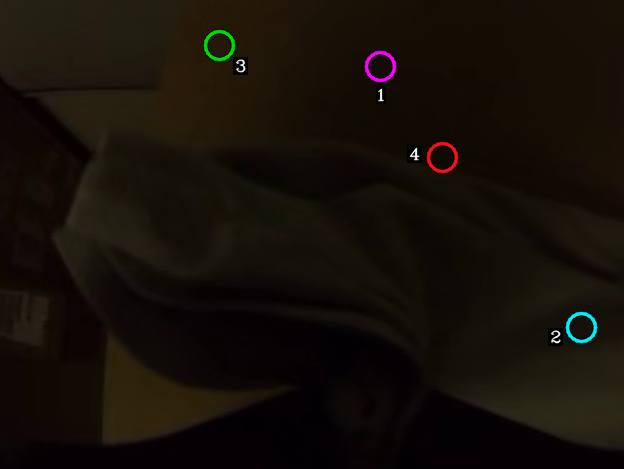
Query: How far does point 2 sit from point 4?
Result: approx. 9.7 cm
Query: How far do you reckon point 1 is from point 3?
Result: approx. 7.9 cm
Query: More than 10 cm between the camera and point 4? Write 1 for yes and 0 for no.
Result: 1
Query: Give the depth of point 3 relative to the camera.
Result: approx. 21.0 cm
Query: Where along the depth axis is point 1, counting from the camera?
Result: approx. 21.3 cm
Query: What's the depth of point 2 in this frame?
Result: approx. 16.1 cm
